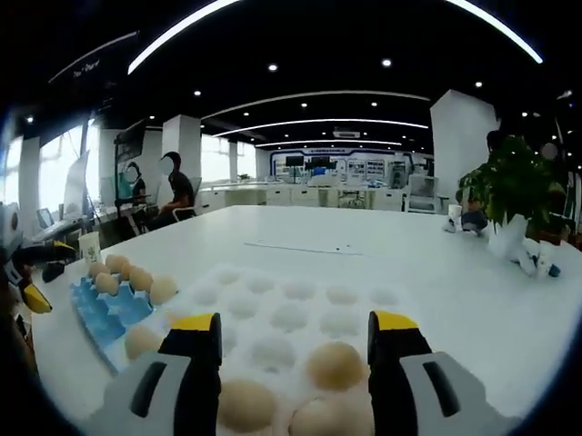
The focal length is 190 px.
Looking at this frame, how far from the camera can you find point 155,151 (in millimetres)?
3875

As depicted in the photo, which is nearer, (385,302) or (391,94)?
(385,302)

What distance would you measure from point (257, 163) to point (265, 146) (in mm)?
683

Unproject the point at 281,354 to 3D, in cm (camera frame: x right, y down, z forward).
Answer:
(-1.1, 10.5, 13.0)

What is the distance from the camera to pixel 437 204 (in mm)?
2256

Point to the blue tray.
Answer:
(114, 309)

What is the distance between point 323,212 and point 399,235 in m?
0.41

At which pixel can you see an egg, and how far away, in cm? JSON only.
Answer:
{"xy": [335, 364], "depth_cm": 11.6}

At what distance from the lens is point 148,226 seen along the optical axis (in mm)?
1603

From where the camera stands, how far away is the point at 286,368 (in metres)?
0.12

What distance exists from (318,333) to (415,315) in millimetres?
106

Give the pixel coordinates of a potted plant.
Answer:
(514, 186)

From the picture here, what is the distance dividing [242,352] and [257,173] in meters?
6.48

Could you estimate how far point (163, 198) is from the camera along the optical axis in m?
3.38

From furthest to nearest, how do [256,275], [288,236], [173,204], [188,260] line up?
1. [173,204]
2. [288,236]
3. [188,260]
4. [256,275]

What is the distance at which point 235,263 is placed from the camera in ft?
1.21

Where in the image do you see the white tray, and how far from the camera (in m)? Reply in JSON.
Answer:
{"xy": [291, 295], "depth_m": 0.215}

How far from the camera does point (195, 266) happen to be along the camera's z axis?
0.35 meters

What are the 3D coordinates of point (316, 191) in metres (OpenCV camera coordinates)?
(0.309, -0.467, 2.601)

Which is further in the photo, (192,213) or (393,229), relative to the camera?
(192,213)

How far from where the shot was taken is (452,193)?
2.29m
